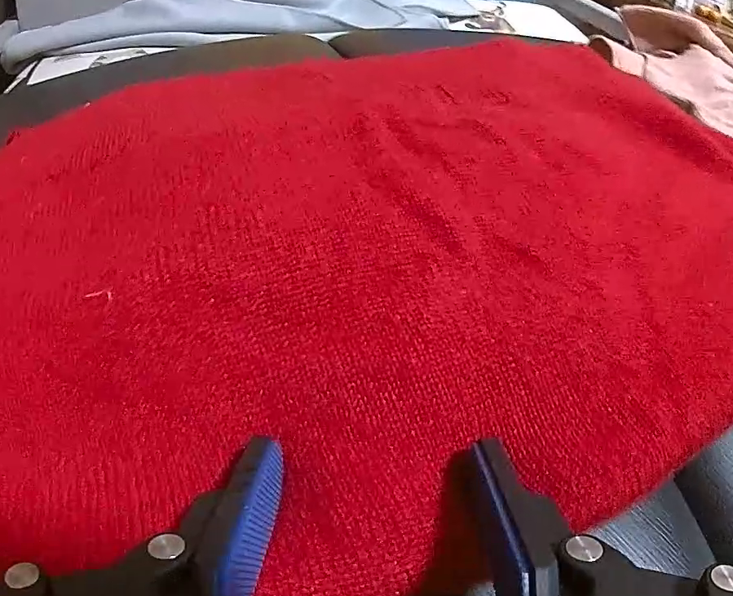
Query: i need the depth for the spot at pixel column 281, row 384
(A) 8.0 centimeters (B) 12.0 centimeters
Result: B
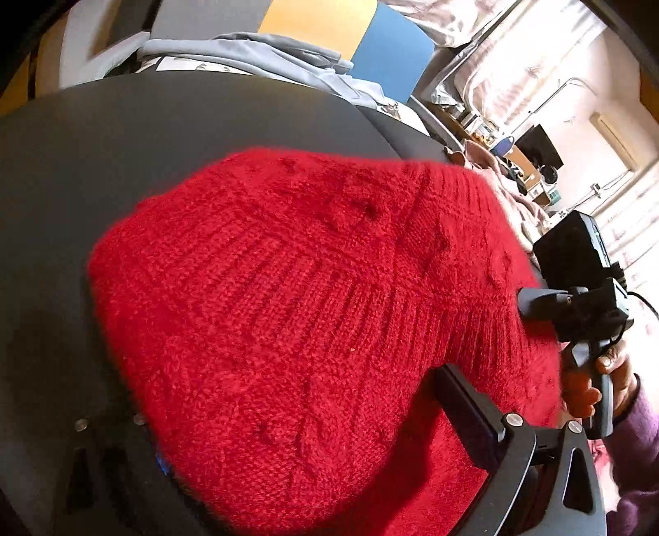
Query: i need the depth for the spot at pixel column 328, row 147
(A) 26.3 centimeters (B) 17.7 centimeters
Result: A
